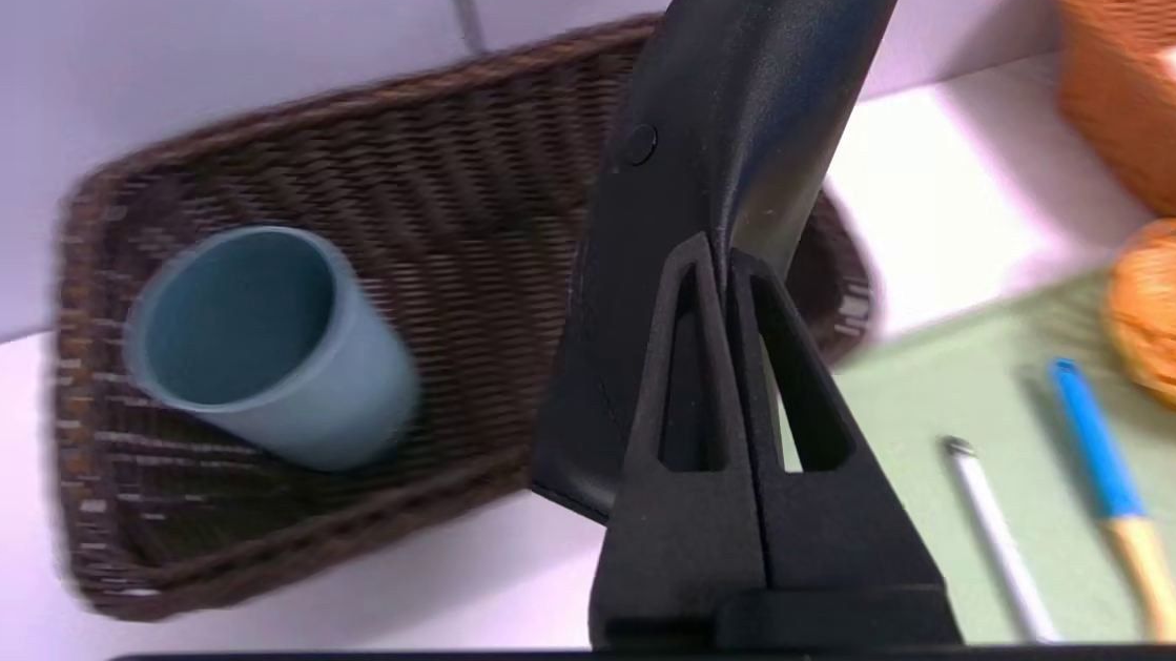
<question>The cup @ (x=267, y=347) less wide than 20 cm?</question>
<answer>yes</answer>
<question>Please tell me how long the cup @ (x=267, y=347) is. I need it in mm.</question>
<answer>~119 mm</answer>
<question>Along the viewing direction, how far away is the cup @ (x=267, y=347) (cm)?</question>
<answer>~28.5 cm</answer>
